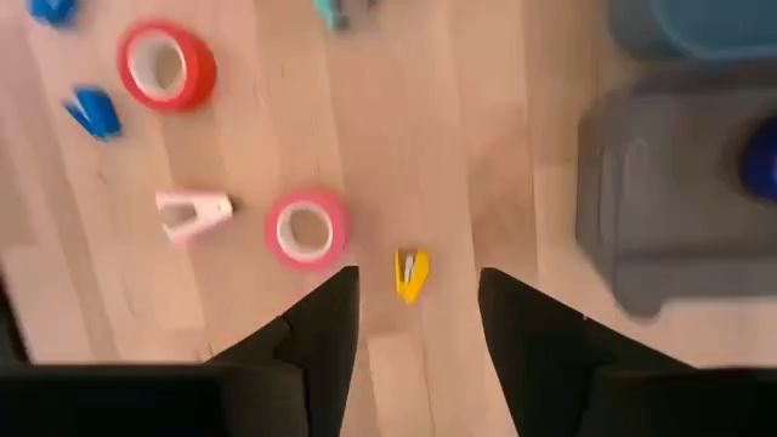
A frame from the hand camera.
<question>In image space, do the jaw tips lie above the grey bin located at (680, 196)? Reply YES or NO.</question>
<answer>NO.</answer>
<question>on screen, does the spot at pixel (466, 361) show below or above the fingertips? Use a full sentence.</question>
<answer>In the image, the spot at pixel (466, 361) is below the fingertips.</answer>
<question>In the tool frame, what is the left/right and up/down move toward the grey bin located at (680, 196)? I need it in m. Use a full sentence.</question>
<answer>Aligning the claw with the grey bin located at (680, 196) in the gripper frame takes 0.199 m right and 0.029 m down.</answer>
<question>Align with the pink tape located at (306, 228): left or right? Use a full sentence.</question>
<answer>In this image, the pink tape located at (306, 228) sits on the gripper's left.</answer>
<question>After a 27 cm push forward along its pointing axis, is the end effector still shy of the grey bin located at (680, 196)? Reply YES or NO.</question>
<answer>NO</answer>
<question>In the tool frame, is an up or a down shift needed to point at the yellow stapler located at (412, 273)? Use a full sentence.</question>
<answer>In the end effector's frame, the vertical direction toward the yellow stapler located at (412, 273) is down.</answer>
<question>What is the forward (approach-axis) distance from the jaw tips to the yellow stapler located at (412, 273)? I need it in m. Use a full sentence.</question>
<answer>Along where the gripper points, the separation between its tips and the yellow stapler located at (412, 273) is 0.177 m.</answer>
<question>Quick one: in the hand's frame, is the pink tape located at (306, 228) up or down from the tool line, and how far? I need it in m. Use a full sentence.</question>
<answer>The up/down move of the end effector in its own frame that lines it up with the pink tape located at (306, 228) is 0.065 m down.</answer>
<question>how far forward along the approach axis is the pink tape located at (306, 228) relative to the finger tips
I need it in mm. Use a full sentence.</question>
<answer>The gripper's remaining advance to be level with the pink tape located at (306, 228) is 198 mm.</answer>
